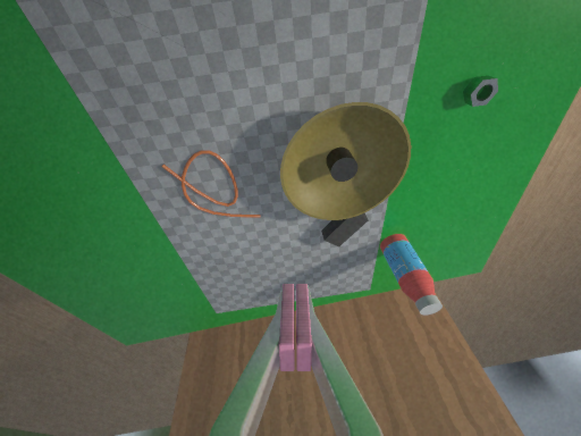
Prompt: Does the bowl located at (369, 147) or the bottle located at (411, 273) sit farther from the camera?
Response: the bottle

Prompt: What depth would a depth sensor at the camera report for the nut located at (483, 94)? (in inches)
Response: about 10.4 inches

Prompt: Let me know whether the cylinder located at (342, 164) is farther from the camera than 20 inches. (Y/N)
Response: N

